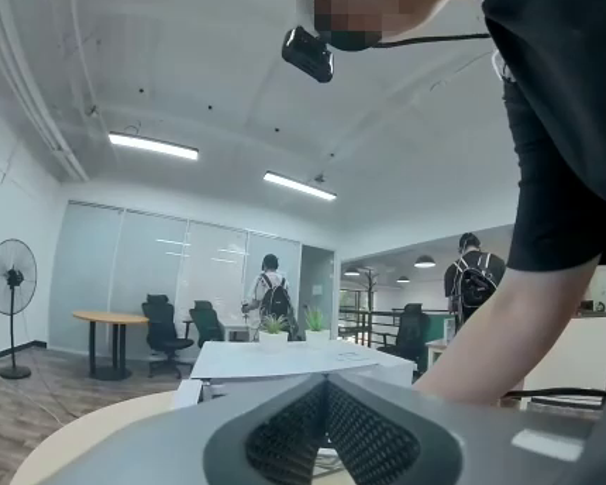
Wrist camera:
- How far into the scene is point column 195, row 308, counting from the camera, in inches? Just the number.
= 123.6
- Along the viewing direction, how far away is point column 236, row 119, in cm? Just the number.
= 323.5
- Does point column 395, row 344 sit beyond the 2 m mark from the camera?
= yes
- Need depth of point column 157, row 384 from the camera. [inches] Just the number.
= 88.3
